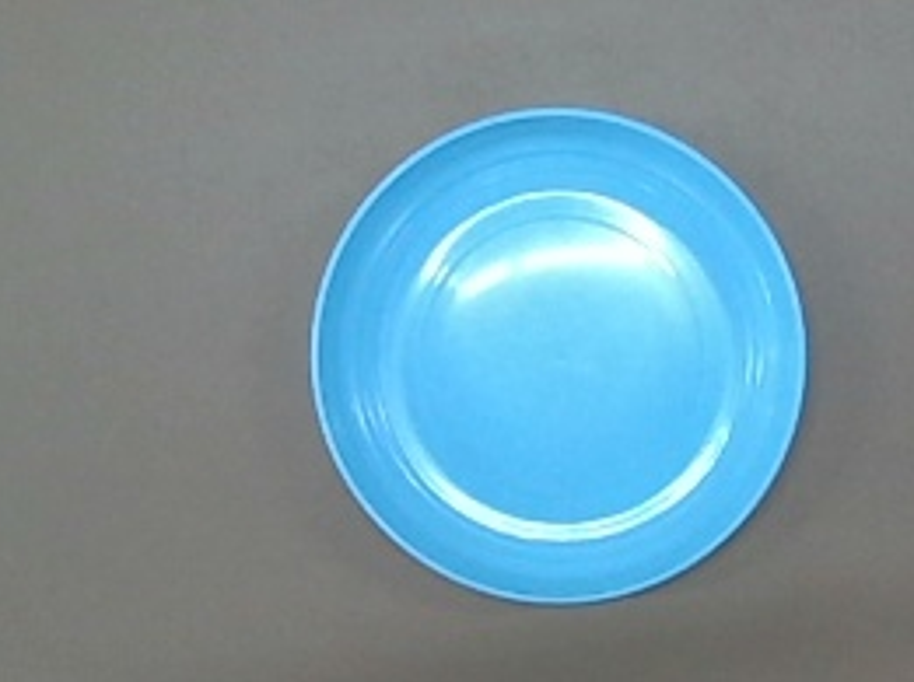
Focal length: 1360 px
the blue plate at (x=562, y=330) how wide -> 197 millimetres.
